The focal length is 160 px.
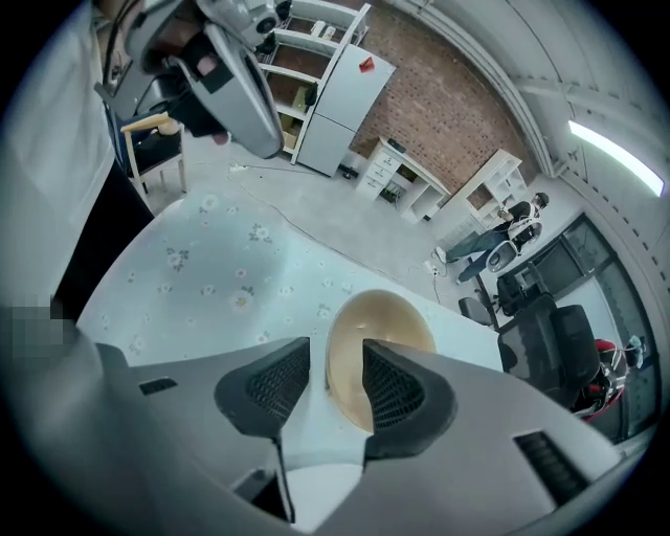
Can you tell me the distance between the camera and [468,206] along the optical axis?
2.080 metres

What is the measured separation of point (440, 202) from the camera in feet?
8.401

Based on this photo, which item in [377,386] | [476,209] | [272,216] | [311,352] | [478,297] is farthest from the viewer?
[476,209]

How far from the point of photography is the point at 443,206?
255.7 cm

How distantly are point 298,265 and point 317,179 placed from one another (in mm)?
1996

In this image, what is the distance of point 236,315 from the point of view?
0.398 ft

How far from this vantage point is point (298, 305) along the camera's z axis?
0.503 feet

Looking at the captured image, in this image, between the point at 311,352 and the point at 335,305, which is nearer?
the point at 311,352

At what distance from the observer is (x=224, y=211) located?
0.165 m

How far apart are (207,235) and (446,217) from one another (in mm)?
3186

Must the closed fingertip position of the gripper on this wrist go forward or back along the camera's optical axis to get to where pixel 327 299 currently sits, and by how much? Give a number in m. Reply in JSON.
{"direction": "forward", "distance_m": 0.064}

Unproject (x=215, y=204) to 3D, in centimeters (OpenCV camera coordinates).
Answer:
(-15.2, -7.2, 16.3)

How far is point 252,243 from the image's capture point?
16.4 centimetres

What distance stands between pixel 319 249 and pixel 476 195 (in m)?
3.508

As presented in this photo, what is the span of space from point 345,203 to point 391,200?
3.504 feet

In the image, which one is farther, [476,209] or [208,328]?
[476,209]

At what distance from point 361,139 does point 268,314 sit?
8.848 ft

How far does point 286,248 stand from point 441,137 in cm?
294.4

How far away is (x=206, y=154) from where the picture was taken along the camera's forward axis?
4.312ft

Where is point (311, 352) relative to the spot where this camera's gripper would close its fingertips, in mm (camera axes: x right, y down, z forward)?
(-17, 30, 28)

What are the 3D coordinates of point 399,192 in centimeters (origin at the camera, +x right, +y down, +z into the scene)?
(105.0, -118.0, 245.5)

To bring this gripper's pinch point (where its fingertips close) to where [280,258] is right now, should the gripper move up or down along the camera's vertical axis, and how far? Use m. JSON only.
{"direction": "up", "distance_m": 0.057}

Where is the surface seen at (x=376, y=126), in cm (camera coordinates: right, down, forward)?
(56.5, -195.9, 184.3)

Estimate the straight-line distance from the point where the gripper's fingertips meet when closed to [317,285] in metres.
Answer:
0.076

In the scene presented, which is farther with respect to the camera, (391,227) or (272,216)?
(391,227)

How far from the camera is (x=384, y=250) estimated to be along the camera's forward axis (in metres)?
1.625

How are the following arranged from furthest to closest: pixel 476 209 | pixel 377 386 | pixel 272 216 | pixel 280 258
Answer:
pixel 476 209 → pixel 272 216 → pixel 280 258 → pixel 377 386
